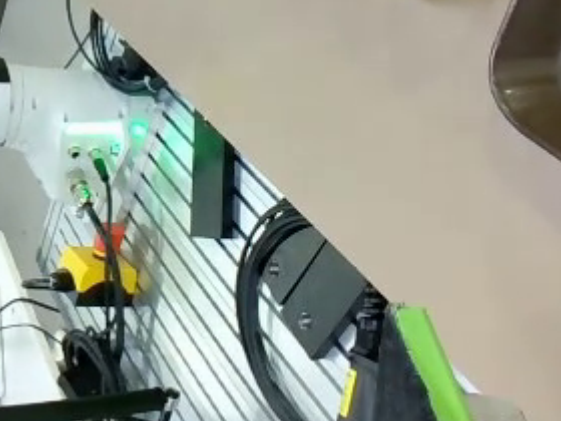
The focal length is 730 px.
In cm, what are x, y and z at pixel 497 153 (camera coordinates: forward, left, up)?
(35.2, -10.9, 2.6)

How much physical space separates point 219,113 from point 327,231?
14.7 centimetres

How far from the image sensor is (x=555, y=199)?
0.325 m

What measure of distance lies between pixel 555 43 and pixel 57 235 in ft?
2.973

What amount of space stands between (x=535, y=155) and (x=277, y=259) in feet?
1.248

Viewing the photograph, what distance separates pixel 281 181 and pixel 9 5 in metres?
3.351

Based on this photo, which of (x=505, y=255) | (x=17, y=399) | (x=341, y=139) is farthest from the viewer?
(x=17, y=399)

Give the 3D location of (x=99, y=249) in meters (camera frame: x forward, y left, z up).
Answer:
(0.904, 0.228, -0.052)

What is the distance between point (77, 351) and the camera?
923 millimetres

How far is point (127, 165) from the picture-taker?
36.22 inches

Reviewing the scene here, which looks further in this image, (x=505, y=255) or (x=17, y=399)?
(x=17, y=399)

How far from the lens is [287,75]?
0.479m

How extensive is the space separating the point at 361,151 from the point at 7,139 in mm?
607

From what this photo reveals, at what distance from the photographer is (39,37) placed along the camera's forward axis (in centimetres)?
300.4

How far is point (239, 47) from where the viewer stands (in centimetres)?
52.0

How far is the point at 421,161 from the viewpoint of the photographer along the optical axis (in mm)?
389

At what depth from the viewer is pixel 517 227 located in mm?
342

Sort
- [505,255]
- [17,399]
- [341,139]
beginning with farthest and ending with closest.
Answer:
[17,399], [341,139], [505,255]

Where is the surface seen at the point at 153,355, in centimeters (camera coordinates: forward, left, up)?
(88.6, 15.4, -18.3)

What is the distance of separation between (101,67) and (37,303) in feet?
1.212

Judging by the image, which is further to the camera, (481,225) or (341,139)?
(341,139)

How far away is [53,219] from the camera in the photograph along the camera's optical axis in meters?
1.105

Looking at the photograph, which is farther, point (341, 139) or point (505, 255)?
point (341, 139)
